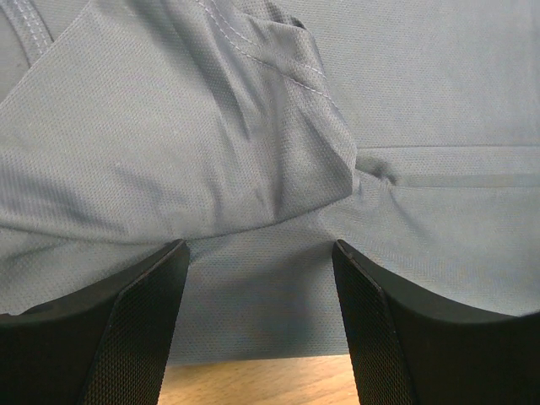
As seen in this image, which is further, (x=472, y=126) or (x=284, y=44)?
(x=472, y=126)

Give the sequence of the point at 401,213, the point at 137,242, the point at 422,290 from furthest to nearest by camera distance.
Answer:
the point at 401,213 → the point at 137,242 → the point at 422,290

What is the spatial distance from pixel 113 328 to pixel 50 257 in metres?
0.077

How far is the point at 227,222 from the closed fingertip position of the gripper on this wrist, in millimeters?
18

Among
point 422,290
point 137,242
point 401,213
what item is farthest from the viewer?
point 401,213

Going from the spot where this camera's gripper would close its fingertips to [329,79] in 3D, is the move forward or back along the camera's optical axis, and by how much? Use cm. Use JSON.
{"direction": "forward", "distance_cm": 2.1}

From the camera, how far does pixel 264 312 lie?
15.5 cm

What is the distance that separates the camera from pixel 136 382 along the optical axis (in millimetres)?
96

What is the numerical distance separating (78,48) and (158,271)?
108mm

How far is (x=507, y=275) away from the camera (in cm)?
18.0

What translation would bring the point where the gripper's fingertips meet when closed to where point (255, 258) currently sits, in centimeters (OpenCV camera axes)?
(-0.2, 0.6, 0.6)

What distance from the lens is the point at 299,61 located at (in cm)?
15.0

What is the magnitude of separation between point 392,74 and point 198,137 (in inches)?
4.30

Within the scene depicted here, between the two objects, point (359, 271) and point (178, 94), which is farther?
point (178, 94)

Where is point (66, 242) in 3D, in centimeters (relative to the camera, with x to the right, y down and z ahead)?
(-8.7, 1.5, 13.9)

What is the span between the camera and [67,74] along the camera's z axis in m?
0.143

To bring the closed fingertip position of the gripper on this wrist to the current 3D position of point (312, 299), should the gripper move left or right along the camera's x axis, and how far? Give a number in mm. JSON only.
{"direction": "right", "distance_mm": 26}

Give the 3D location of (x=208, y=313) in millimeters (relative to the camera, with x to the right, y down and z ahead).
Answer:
(-29, 48, 149)

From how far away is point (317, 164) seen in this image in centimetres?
14.9

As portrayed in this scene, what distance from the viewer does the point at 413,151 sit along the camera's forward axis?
175mm

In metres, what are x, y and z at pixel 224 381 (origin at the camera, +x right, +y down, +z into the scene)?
(-0.023, 0.082, 0.154)

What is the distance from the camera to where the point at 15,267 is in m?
0.133

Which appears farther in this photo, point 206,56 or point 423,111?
point 423,111

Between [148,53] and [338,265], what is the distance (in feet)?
0.420

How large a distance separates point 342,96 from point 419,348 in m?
0.137

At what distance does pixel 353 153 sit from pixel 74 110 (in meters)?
0.124

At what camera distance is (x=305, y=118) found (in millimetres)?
148
